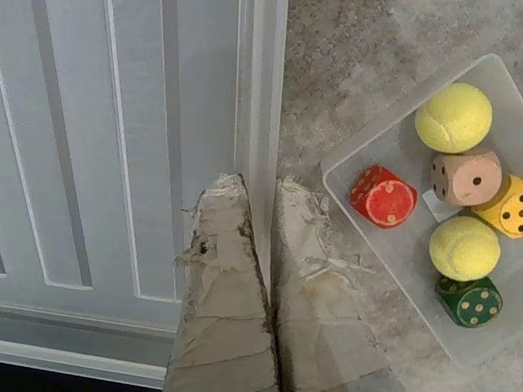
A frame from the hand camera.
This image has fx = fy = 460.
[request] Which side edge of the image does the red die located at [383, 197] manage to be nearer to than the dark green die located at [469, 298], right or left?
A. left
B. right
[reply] A. left
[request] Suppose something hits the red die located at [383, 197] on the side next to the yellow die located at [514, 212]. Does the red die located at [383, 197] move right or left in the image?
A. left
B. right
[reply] A. left
